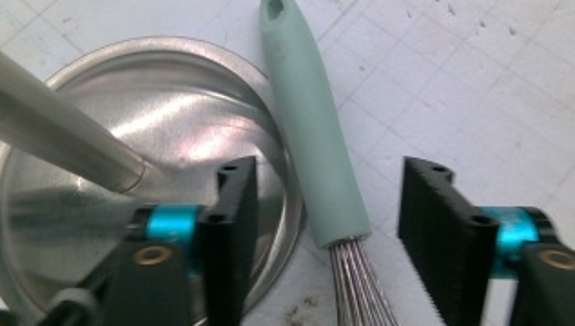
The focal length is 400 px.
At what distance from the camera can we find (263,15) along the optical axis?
191mm

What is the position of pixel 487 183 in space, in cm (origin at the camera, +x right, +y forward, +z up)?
(8.6, 16.8, -0.9)

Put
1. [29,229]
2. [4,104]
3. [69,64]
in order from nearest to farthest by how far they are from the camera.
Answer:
[4,104]
[29,229]
[69,64]

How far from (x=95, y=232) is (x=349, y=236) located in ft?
0.358

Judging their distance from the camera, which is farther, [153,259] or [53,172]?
[53,172]

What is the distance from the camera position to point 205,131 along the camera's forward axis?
182mm

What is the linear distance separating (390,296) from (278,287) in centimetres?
4.6

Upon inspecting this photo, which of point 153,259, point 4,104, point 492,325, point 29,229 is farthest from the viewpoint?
point 29,229

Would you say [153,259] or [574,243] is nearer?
[153,259]

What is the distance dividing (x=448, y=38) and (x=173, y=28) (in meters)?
0.137

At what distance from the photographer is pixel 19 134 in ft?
0.339

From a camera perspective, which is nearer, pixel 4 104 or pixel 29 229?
pixel 4 104

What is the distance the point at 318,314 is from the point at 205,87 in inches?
4.50

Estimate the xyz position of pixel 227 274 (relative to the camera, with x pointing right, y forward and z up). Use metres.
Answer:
(-0.012, 0.077, -0.022)

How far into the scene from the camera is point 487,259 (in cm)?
7.3

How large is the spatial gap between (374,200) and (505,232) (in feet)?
0.302

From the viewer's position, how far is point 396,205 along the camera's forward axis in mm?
168

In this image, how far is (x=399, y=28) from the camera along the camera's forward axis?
193mm

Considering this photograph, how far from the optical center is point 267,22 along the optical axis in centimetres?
18.7

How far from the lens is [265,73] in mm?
192

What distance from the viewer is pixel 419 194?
94 mm

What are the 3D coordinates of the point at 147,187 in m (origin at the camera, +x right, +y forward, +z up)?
(-0.062, 0.174, -0.011)
